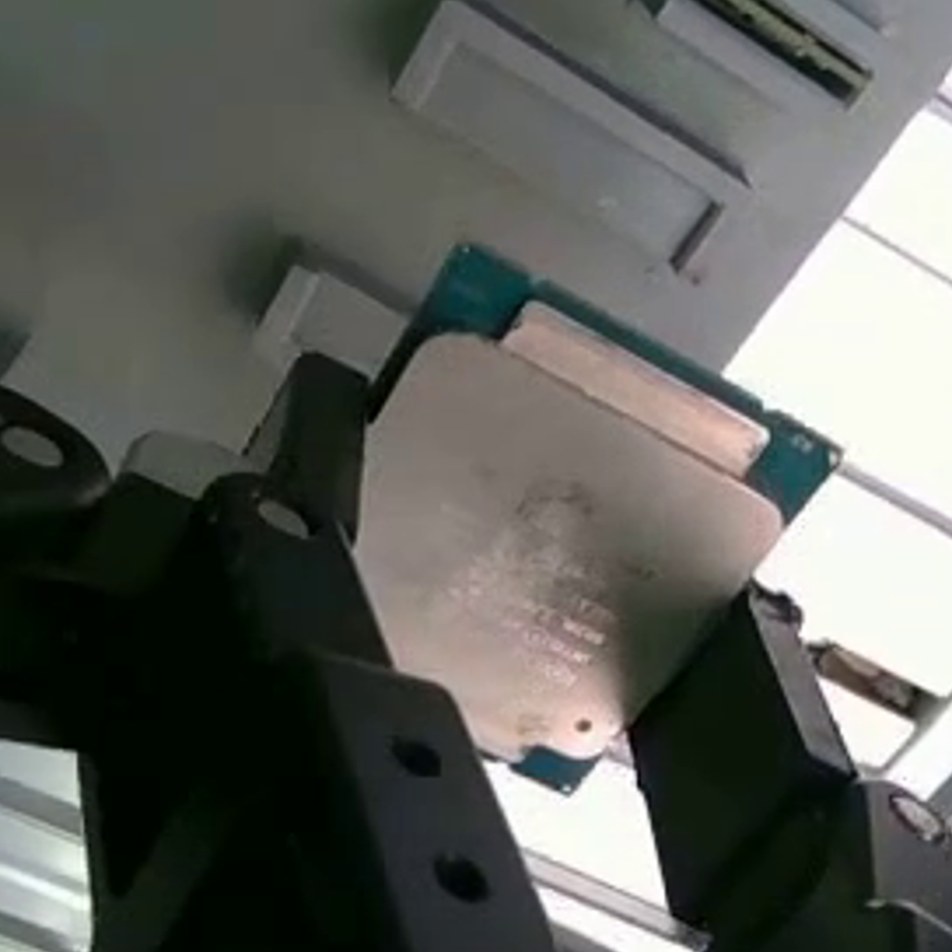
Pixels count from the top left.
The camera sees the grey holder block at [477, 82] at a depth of 21 centimeters.
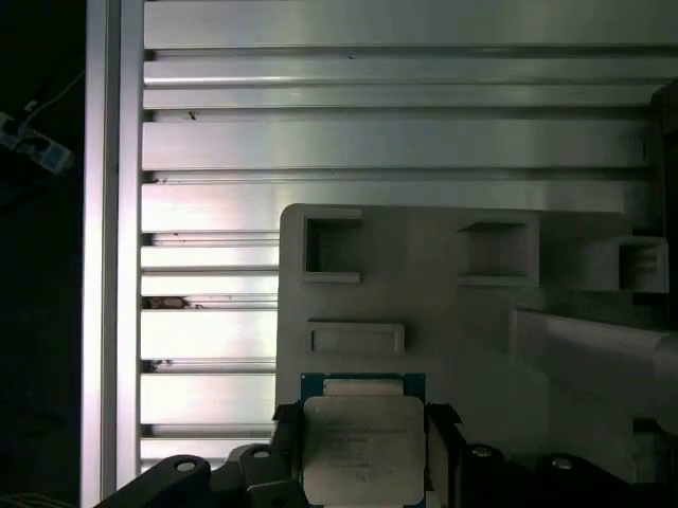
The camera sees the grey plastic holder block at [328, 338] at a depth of 24 centimeters.
